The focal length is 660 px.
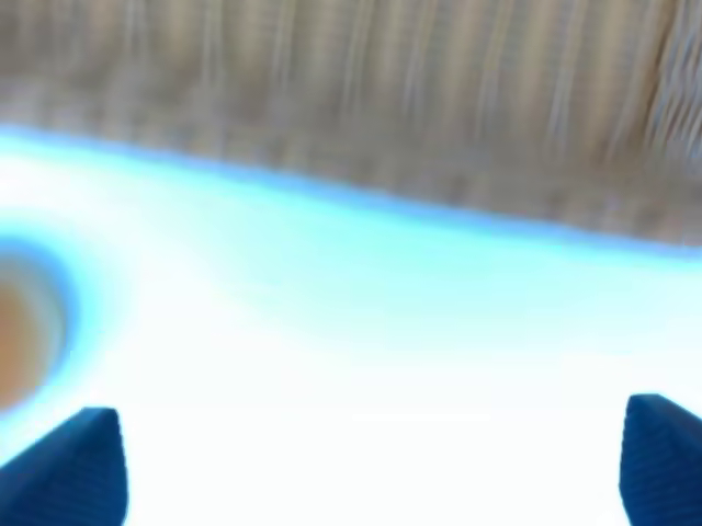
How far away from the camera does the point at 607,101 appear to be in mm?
242

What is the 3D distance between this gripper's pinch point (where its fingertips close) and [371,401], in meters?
0.142

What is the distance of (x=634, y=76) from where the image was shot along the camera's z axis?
0.240 m

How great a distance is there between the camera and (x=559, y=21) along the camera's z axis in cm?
23.6

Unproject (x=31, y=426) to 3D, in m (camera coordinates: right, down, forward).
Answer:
(-0.122, 0.061, 0.256)

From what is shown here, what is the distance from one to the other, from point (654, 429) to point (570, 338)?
159 mm

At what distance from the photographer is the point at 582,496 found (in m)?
0.265

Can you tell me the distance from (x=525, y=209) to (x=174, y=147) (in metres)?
0.135

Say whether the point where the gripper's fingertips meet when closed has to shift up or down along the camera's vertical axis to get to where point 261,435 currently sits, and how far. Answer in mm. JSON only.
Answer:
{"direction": "down", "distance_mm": 35}

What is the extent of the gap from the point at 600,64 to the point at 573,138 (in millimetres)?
27

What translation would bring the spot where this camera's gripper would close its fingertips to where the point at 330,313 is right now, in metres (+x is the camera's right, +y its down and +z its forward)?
(-0.012, -0.013, 0.136)

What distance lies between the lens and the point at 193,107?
247 mm

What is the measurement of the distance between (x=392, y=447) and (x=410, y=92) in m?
0.138

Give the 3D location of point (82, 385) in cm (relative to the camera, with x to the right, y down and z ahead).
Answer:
(-10.2, 4.5, 25.5)

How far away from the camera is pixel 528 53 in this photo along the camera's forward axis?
0.241 m

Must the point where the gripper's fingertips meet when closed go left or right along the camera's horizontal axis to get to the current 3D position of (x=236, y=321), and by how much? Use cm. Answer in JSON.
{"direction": "left", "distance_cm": 4.9}

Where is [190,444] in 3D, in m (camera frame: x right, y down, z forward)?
(-0.062, 0.069, 0.259)

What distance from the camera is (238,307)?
0.835 feet

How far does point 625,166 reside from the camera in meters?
0.252

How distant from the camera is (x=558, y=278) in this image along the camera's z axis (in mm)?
258

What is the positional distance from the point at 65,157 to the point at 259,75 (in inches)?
3.08

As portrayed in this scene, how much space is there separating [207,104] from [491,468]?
179 millimetres
